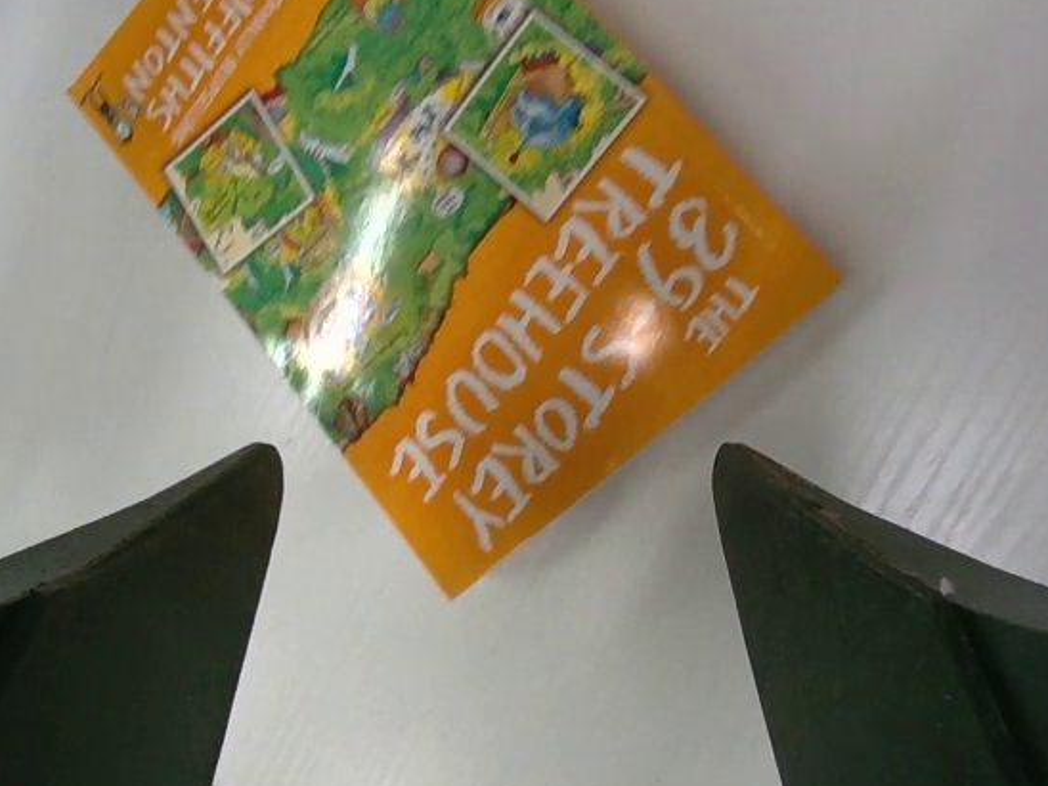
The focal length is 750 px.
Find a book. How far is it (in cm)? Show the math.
Position in the image: (490, 249)
Opposite edges: (247, 323), (609, 29)
Span in pixels = √((609 - 247)² + (323 - 29)²) = 466 px
True span ≈ 12.8 cm
Depth = focal length × true span / span in pixels = 750 × 12.8 / 466 = 20.6 cm
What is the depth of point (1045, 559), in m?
0.175
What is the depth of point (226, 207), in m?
0.219
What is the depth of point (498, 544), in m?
0.196
